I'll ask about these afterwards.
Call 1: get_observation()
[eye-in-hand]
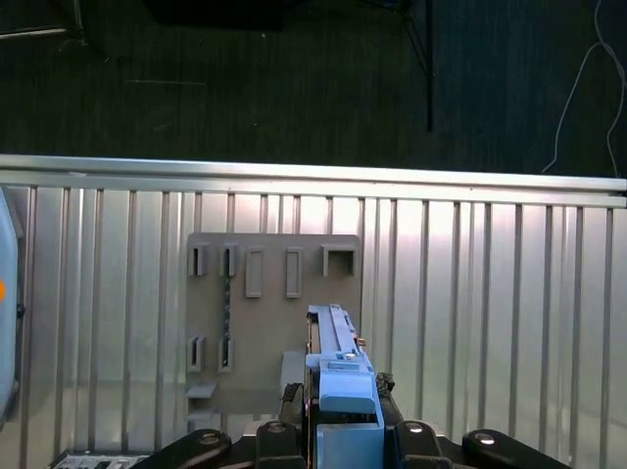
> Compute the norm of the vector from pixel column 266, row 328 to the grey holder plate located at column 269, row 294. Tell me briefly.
It comes to 1.6 inches.
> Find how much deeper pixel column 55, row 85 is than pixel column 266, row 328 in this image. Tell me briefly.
30.7 inches, approximately.
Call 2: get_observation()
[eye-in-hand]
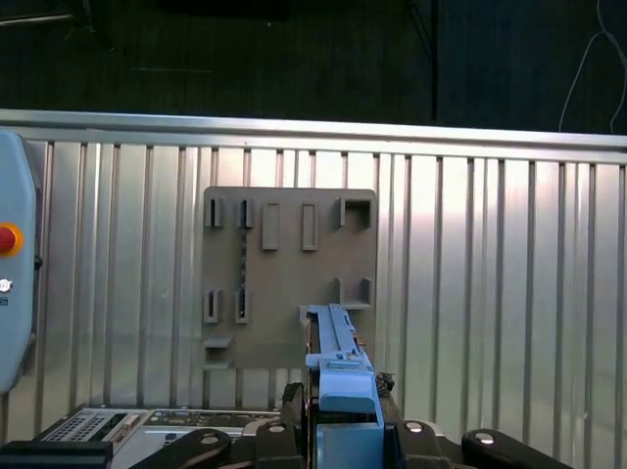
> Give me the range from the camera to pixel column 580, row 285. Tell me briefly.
19.2 inches.
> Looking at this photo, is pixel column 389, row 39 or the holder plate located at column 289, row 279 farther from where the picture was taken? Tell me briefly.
Pixel column 389, row 39.
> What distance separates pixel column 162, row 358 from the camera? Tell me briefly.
I'd estimate 18.2 inches.
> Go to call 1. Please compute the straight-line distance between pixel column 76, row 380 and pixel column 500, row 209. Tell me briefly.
Around 22.0 inches.
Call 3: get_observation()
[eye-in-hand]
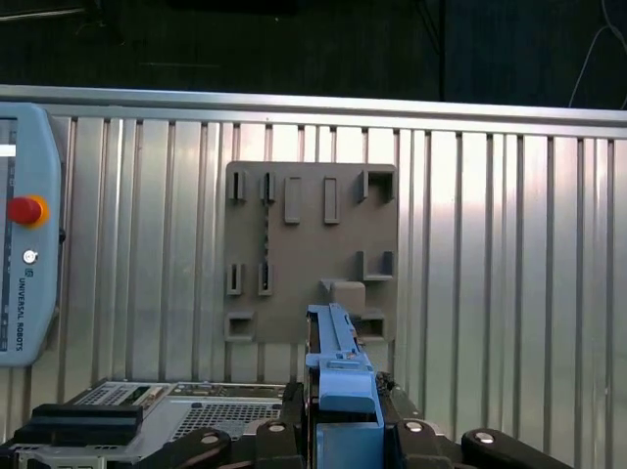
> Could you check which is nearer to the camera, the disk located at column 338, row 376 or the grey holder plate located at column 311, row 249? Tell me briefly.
The disk is nearer.
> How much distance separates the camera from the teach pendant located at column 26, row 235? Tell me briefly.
Estimated at 16.5 inches.
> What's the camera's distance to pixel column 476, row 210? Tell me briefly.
Roughly 19.1 inches from the viewpoint.
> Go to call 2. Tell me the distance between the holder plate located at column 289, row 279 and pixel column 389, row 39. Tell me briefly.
Around 44.7 inches, point to point.
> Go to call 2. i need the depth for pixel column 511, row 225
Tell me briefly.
Around 19.1 inches.
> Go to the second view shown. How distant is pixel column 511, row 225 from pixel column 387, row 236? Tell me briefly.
I get 6.3 inches.
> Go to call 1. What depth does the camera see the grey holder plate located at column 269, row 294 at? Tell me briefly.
18.1 inches or so.
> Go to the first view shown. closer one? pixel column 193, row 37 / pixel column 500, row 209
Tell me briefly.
That would be pixel column 500, row 209.
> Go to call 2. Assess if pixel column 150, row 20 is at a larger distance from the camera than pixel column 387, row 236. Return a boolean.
True
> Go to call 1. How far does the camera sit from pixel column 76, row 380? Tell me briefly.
Approximately 18.1 inches.
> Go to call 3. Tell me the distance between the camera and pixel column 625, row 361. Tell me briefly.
That's 19.1 inches.
